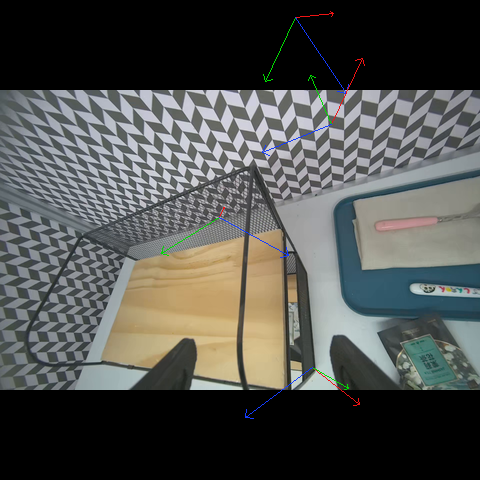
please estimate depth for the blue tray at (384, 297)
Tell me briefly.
Close to 28.2cm.
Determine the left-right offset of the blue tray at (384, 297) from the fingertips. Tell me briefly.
22.4cm right.
